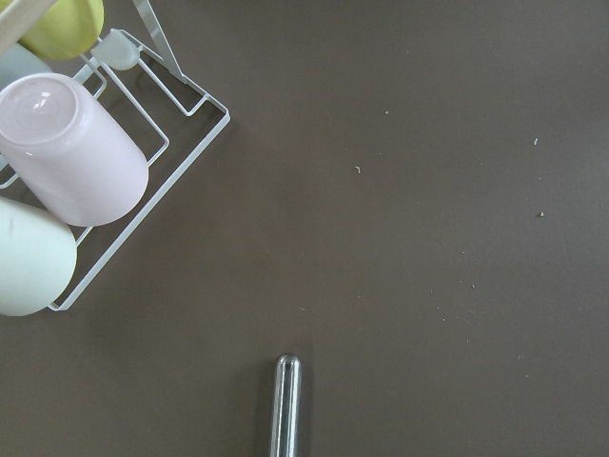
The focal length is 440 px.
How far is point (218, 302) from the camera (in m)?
0.391
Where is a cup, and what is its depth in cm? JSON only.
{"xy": [74, 157], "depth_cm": 25.1}
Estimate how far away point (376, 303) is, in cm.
39.7
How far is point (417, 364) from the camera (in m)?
0.390
